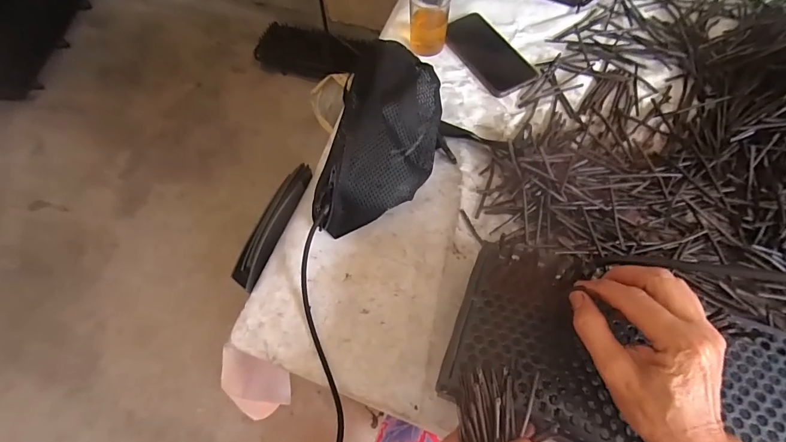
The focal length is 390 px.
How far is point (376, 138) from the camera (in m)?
0.42
